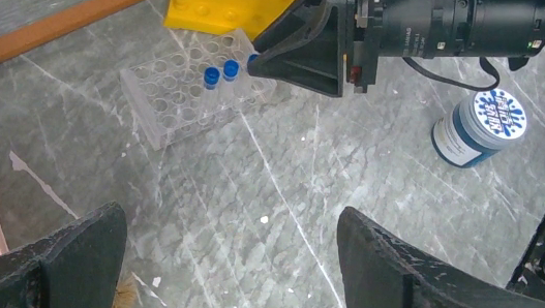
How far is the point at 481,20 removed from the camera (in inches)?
11.38

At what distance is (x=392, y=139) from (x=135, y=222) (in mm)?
282

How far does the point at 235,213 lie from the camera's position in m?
0.42

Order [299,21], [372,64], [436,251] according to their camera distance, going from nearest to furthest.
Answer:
1. [372,64]
2. [299,21]
3. [436,251]

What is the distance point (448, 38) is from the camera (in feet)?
0.99

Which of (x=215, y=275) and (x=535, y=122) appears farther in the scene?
(x=535, y=122)

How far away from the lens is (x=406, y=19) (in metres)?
0.30

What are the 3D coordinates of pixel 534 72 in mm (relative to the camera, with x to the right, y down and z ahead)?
(336, -104, 590)

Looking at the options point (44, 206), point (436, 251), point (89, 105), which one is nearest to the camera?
point (44, 206)

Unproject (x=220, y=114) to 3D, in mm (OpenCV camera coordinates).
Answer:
(-52, -40, 450)

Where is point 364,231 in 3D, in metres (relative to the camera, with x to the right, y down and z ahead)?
(0.024, 0.020, 0.117)

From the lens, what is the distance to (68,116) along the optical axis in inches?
16.29

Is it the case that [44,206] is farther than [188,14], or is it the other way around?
[188,14]

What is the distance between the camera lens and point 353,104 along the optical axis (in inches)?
19.65

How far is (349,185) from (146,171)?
0.659 feet

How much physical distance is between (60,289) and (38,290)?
10 mm

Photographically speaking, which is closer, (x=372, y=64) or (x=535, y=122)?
(x=372, y=64)

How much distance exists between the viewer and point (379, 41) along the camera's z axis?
0.30 meters

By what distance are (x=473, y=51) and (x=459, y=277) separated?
0.838 ft

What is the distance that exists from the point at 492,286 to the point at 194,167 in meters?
0.36

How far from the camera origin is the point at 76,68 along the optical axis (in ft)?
1.43

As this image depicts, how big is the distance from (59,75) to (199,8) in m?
0.16

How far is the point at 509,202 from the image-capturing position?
497 millimetres
